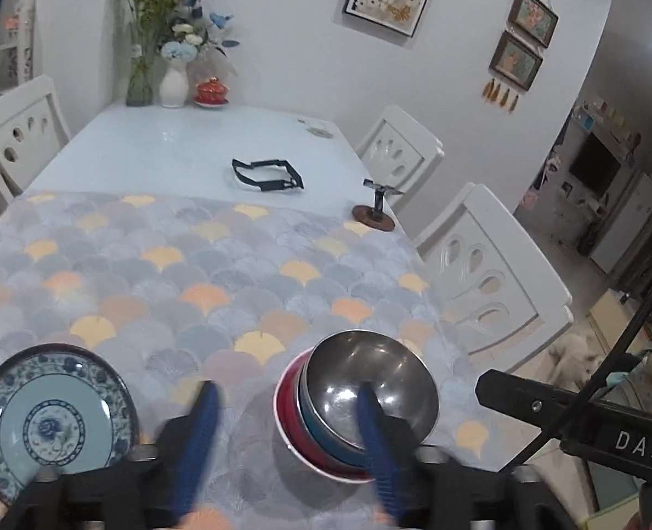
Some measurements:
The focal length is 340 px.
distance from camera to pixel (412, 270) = 22.4 inches
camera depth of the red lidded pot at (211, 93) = 36.1 inches
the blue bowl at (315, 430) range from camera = 8.5 inches
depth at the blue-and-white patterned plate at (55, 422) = 8.0 inches
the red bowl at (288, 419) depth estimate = 9.3 inches
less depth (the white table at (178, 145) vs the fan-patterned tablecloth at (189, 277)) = The fan-patterned tablecloth
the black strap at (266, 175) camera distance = 27.3 inches
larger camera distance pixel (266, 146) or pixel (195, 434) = Pixel (266, 146)
